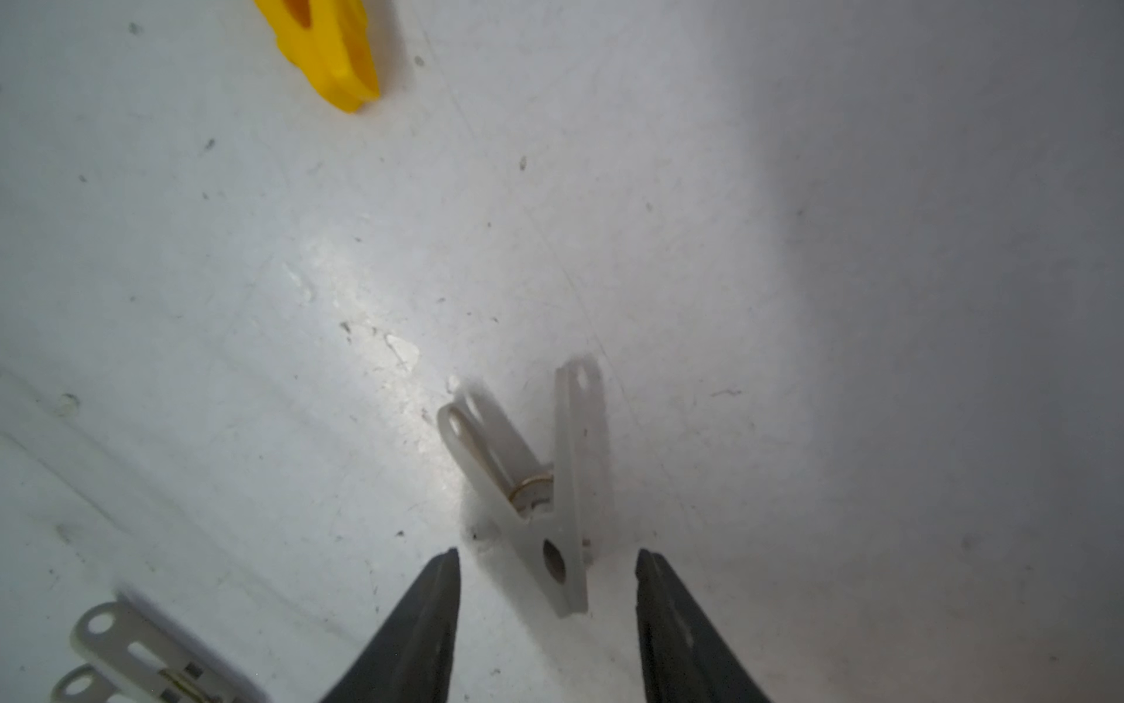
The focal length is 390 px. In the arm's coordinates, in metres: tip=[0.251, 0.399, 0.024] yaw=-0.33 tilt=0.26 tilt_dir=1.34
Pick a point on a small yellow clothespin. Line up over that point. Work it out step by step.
Small yellow clothespin: pixel (322, 27)
Going straight down, the gripper lands at: (552, 576)
Offset right in the picture ≈ -0.042 m
Offset up in the picture ≈ 0.108 m
Picture right, in the arm's axes = (cos(yaw), sin(yaw)) = (cos(-0.33), sin(-0.33)) = (0.946, -0.324)
Picture up, in the arm's axes = (-sin(yaw), cos(yaw)) = (0.324, 0.946)
Move = offset right * picture right + offset up * picture up = -0.042 * (0.946, -0.324) + 0.108 * (0.324, 0.946) = (-0.005, 0.116) m
Target = tip + move = (0.251, 0.399) + (-0.005, 0.116) = (0.246, 0.515) m
Length of the move = sqrt((-0.005)^2 + 0.116^2) = 0.116 m
Lined up before moving (within 0.02 m)? 0.116 >= 0.02, so no
